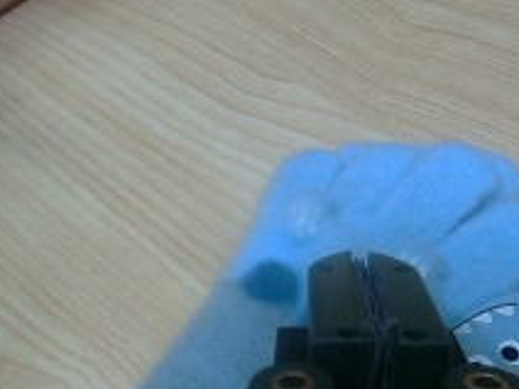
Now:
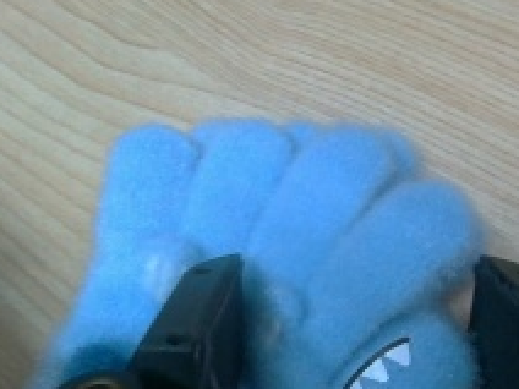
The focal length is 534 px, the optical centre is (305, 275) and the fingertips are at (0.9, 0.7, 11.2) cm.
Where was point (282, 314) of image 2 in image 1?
[422, 271]
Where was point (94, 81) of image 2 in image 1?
[238, 104]
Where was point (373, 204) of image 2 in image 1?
[486, 207]
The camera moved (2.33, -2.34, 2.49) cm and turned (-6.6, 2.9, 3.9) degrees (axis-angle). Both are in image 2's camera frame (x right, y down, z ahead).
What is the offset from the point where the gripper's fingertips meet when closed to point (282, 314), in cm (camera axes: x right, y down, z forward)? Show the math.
In image 1: (422, 271)
Lens distortion: small
Without the rotation = (422, 271) rotated by (6.6, -2.9, -3.9) degrees = (392, 202)
Shift in y = 202 - 314 = -112 px
Pixels from centre = 202 - 275 = -73 px
Depth = (focal length * move down - pixels from centre * move ahead) / shift = (534 * (-2.34) - (-73) * 2.49) / (-112) = (-1249.56 - (-181.77)) / (-112) = -1067.79 / (-112) = 9.5 cm
Right of the camera = (x - centre x) * depth / focal length = (282 - 305) * 9.5 / 534 = -0.4 cm
Down from the camera = (y - centre y) * depth / focal length = (314 - 275) * 9.5 / 534 = 0.7 cm
From the fingertips = (right, down, depth) - fingertips = (-0.4, 0.7, 9.5) - (0.9, 0.7, 11.2) = (-1.3, 0.0, -1.7) cm
Between the fingers? yes
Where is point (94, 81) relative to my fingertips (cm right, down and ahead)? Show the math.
In image 1: (238, 104)
Lens distortion: small
Without the rotation = (238, 104) rotated by (6.6, -2.9, -3.9) degrees = (192, 38)
Shift in x = 192 - 94 = 98 px
Pixels from centre = 192 - 305 = -113 px
Depth = (focal length * move right - pixels from centre * move ahead) / shift = (534 * 2.33 - (-113) * 2.49) / 98 = (1244.22 - (-281.37)) / 98 = 1525.59 / 98 = 15.6 cm
Right of the camera = (x - centre x) * depth / focal length = (94 - 305) * 15.6 / 534 = -6.2 cm
Down from the camera = (y - centre y) * depth / focal length = (81 - 275) * 15.6 / 534 = -5.7 cm
From the fingertips = (right, down, depth) - fingertips = (-6.2, -5.7, 15.6) - (0.9, 0.7, 11.2) = (-7.1, -6.4, 4.4) cm
Between the fingers? no
